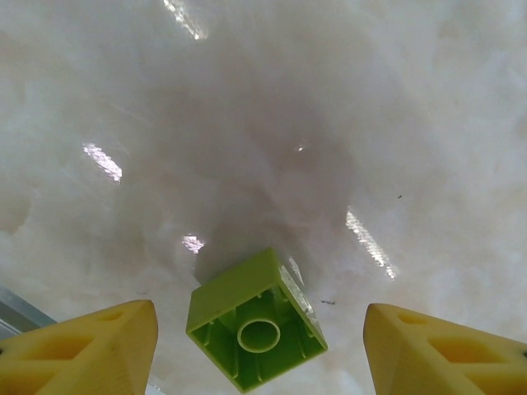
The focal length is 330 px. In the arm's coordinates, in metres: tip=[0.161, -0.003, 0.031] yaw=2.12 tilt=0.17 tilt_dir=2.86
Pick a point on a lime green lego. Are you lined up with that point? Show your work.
Lime green lego: pixel (255, 328)
Where the gripper would land: (259, 309)
Error right in the image: about 0.000 m
Error up in the image: about -0.010 m
Image right, in the arm's axes = (cos(yaw), sin(yaw)) = (cos(2.12), sin(2.12)) = (-0.522, 0.853)
Image up, in the arm's axes = (-sin(yaw), cos(yaw)) = (-0.853, -0.522)
Move = error right * image right + error up * image up = 0.000 * (-0.522, 0.853) + (-0.010) * (-0.853, -0.522) = (0.009, 0.005) m
Target = tip + move = (0.161, -0.003) + (0.009, 0.005) = (0.170, 0.002) m
Distance to move = sqrt(0.009^2 + 0.005^2) = 0.010 m
Lined up (within 0.02 m)? 0.010 < 0.02, so yes
